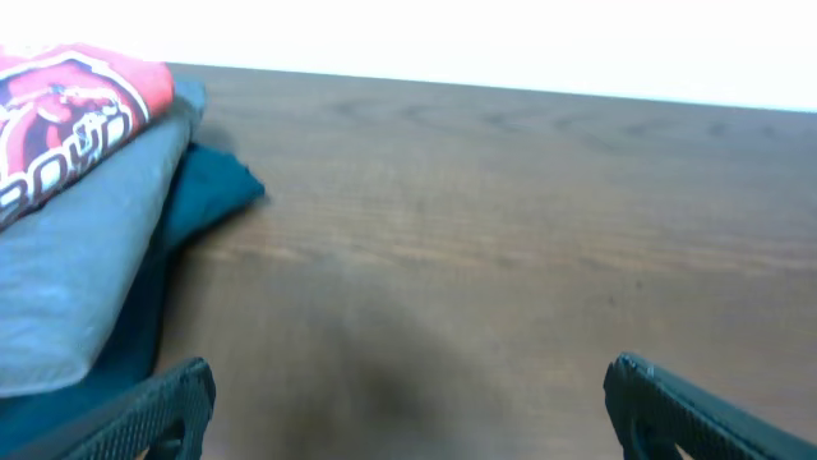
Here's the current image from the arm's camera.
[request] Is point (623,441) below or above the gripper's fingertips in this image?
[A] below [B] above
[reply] A
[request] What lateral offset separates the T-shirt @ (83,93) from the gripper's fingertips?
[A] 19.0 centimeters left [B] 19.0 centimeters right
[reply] A
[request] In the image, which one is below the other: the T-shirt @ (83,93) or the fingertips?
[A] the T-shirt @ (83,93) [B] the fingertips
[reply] B
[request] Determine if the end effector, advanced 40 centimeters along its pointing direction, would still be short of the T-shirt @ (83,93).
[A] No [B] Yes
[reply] A
